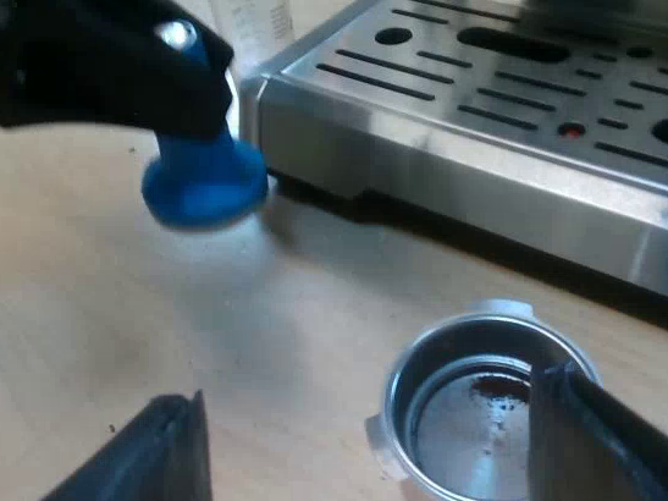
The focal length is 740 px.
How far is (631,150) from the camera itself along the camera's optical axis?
0.279 m

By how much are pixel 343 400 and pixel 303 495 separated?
0.041 m

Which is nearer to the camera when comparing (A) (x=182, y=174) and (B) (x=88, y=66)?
(B) (x=88, y=66)

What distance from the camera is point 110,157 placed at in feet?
1.419

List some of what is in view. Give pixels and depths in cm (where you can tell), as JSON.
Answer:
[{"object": "metal holder", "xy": [471, 417], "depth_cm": 21.2}, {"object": "light wooden tabletop", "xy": [82, 325], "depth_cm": 33.2}, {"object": "clear measuring glass", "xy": [246, 6]}]

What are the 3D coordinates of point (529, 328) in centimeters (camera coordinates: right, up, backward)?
(5.5, -2.2, -21.0)

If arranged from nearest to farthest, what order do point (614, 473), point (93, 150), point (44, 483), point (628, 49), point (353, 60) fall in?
point (614, 473), point (44, 483), point (628, 49), point (353, 60), point (93, 150)

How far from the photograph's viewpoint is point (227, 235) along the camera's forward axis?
36.6 centimetres

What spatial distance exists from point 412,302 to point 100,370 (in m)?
0.132

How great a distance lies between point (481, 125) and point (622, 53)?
0.268 feet

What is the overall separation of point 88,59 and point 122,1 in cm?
4.4

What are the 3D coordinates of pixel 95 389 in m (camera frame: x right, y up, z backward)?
(-0.095, -0.056, -0.304)

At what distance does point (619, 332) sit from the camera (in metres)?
0.288

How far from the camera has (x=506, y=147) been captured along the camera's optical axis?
11.55 inches

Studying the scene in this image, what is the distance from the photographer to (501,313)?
21.3 cm

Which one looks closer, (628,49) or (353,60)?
(628,49)

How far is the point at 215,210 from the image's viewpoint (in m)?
0.297

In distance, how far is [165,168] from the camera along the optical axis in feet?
0.972
